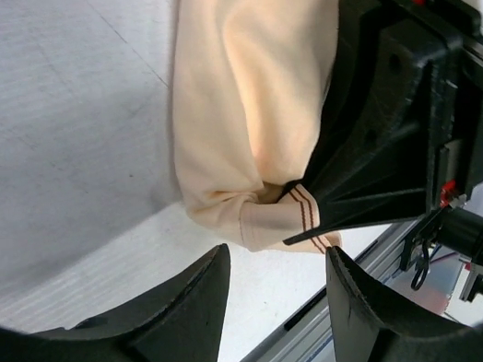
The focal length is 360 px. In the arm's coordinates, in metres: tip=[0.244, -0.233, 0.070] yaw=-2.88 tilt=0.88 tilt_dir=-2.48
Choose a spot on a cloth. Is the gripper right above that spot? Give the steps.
Cloth: at (257, 44)
Where the gripper would land: (230, 222)
Error right in the picture: about 0.028 m
Error up in the picture: about 0.071 m
Picture right, in the arm's axes = (cos(yaw), sin(yaw)) = (cos(-2.88), sin(-2.88)) = (-0.966, -0.259)
Picture up, in the arm's axes = (-sin(yaw), cos(yaw)) = (0.259, -0.966)
Move = error right * picture right + error up * picture up = 0.028 * (-0.966, -0.259) + 0.071 * (0.259, -0.966) = (-0.009, -0.076) m
New position = tip + move = (0.244, -0.233) + (-0.009, -0.076) = (0.235, -0.309) m
Distance to move = sqrt((-0.009)^2 + (-0.076)^2) = 0.077 m
Lined up (within 0.02 m)? 0.077 >= 0.02, so no
